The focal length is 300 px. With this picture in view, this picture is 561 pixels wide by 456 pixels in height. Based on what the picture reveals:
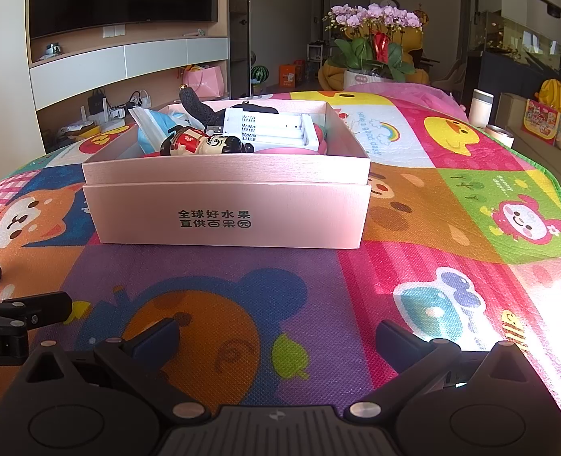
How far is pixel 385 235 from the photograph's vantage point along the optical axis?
22.6 cm

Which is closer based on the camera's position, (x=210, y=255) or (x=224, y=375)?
(x=224, y=375)

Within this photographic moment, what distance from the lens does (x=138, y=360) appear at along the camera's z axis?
87 mm

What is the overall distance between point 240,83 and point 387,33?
179.4 cm

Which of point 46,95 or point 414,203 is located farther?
point 46,95

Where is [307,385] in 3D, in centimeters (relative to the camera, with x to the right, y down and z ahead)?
(1.3, 7.2, 12.4)

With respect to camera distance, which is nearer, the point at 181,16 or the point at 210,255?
the point at 210,255

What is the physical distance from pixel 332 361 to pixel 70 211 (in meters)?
0.283

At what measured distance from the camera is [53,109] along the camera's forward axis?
3.714 ft

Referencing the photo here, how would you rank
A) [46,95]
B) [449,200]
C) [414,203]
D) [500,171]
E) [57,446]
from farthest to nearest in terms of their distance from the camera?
[46,95]
[500,171]
[449,200]
[414,203]
[57,446]

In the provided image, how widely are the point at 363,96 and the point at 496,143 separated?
11.07 inches

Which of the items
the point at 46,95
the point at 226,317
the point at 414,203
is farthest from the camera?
the point at 46,95

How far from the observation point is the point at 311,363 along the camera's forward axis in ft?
0.440

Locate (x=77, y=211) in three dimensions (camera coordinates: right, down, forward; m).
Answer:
(-0.204, -0.021, 0.253)

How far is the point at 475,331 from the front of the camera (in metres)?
0.156

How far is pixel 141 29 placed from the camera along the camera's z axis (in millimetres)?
1405

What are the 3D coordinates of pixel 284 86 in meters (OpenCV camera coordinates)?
(0.067, -2.011, 3.931)

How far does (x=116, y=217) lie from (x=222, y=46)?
2.365 m

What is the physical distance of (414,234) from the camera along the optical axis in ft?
0.772

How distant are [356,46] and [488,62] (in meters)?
1.280

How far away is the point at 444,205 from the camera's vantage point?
319 mm

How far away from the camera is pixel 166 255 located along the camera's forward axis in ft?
0.654

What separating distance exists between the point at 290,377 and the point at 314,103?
30.0 centimetres
